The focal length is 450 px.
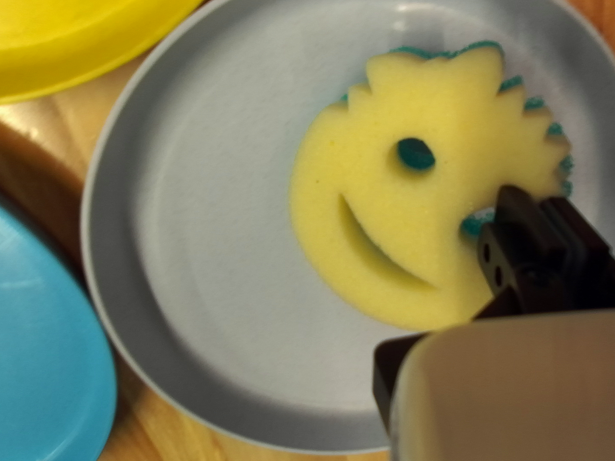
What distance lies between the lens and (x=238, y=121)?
18.8cm

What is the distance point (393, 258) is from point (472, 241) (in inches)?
1.12

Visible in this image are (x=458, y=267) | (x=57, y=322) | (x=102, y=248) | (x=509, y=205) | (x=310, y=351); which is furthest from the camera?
(x=310, y=351)

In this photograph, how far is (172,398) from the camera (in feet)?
0.73

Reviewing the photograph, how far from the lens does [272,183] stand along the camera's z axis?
202 millimetres

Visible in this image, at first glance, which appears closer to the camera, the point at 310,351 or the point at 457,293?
the point at 457,293

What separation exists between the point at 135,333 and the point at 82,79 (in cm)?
11.2

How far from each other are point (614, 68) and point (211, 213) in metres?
0.18

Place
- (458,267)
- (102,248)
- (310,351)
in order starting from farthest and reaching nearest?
1. (310,351)
2. (102,248)
3. (458,267)

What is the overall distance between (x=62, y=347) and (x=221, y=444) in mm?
108

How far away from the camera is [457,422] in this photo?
2.49 inches

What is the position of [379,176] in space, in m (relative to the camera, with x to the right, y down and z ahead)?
(0.025, -0.018, 0.153)

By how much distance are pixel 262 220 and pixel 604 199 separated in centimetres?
17.0

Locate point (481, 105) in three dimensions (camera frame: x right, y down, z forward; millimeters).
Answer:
(54, -39, 137)

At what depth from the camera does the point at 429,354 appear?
7.3cm

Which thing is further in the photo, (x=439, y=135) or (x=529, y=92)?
(x=529, y=92)

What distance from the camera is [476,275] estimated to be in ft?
0.51

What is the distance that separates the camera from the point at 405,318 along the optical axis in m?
0.17

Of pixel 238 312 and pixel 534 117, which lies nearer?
pixel 534 117

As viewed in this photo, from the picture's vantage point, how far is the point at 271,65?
0.18 meters

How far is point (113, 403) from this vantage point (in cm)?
21.8

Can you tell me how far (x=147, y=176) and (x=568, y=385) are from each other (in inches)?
6.75

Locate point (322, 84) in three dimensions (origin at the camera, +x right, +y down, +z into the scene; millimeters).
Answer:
(6, -60, 184)
